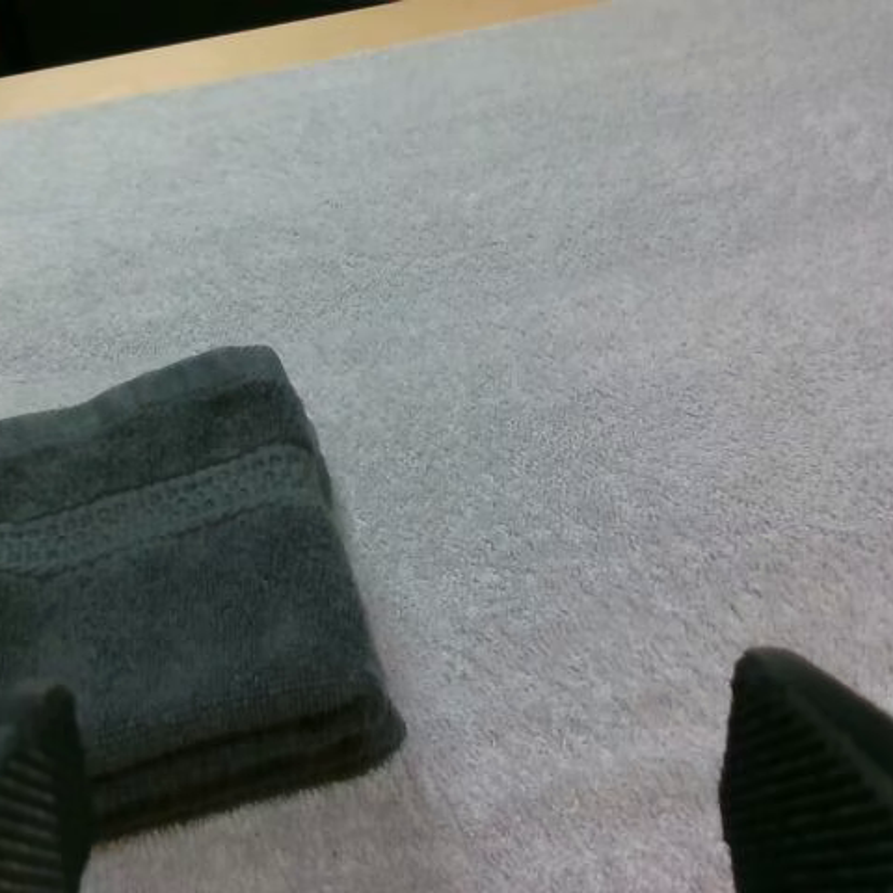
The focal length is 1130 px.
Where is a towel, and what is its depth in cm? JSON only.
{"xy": [133, 547], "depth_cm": 34.9}
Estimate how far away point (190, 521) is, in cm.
35.0
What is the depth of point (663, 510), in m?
0.404
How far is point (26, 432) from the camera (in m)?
0.388
